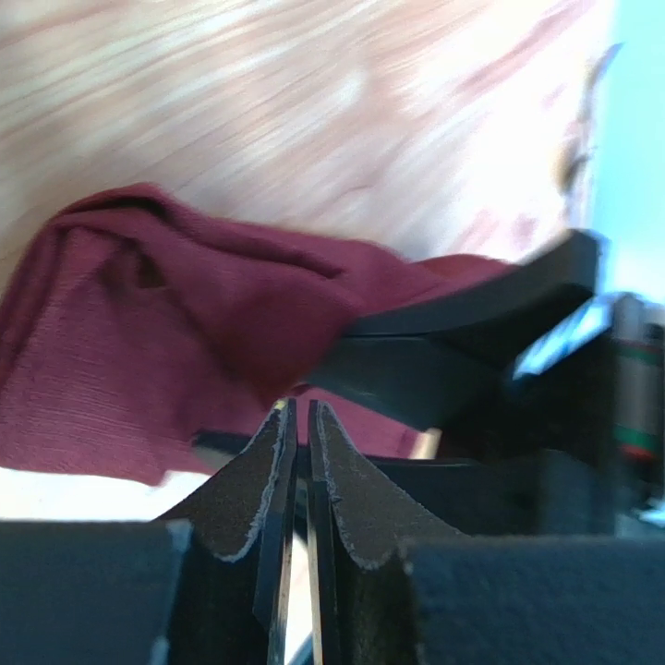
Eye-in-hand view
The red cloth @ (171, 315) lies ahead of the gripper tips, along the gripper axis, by 5.1 cm.
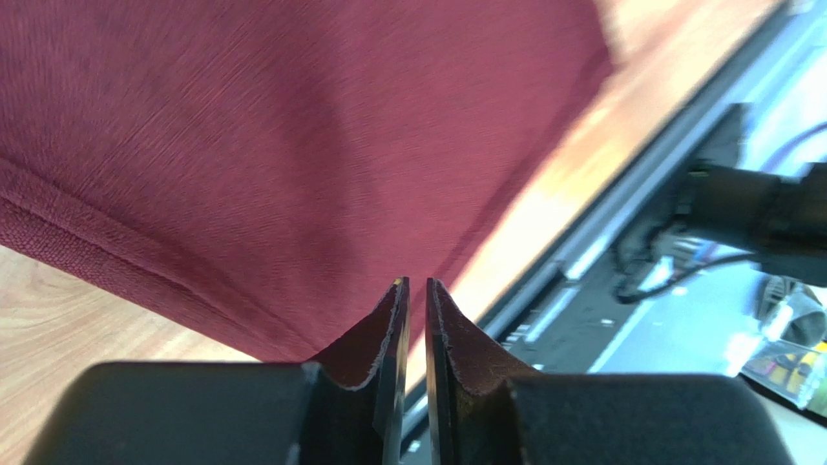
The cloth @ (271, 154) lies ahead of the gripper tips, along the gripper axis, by 4.2 cm.
